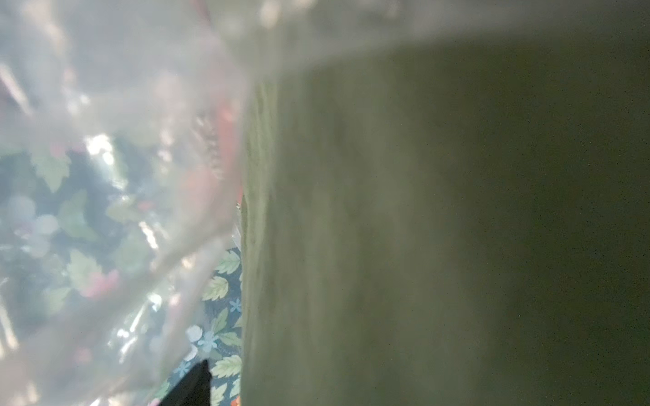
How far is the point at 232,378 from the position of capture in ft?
2.068

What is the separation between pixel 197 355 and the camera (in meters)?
0.597

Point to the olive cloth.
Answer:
[476,268]

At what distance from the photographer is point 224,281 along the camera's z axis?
0.590 m

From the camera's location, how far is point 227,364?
622 millimetres

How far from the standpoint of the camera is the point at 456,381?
0.183 ft
